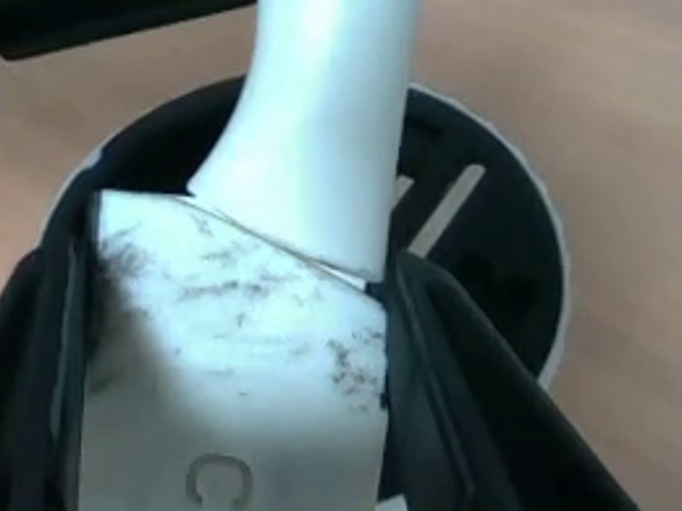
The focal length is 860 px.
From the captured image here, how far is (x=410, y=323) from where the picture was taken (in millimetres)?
112

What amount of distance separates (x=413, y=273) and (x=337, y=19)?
35mm

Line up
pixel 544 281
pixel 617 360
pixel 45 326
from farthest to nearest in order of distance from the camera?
pixel 617 360 > pixel 544 281 > pixel 45 326

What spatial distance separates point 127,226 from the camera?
0.115 metres

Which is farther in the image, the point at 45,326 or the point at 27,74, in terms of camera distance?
the point at 27,74

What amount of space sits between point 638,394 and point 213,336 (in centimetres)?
33.5

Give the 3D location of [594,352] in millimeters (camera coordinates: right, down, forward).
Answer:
(113, 45, 424)

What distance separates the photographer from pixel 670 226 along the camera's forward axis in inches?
18.17

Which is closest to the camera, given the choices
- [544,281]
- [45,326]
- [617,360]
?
[45,326]

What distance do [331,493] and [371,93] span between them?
0.179ft

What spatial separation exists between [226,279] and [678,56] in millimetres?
467

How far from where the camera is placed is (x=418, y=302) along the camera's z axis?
0.114 meters

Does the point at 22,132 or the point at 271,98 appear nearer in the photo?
the point at 271,98

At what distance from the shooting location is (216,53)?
0.541 meters

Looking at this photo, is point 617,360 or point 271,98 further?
point 617,360

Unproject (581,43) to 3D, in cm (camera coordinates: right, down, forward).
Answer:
(13.2, -12.1, 53.3)

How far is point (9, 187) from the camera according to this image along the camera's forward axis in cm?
49.0

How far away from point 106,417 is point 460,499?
4.9 cm

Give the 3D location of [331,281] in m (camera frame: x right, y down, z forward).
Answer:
(-0.002, 0.004, 0.118)

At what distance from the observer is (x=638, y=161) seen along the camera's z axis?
484mm

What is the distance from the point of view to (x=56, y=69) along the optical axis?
21.33 inches

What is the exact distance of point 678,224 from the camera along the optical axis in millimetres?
461

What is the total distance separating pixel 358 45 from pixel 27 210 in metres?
0.404
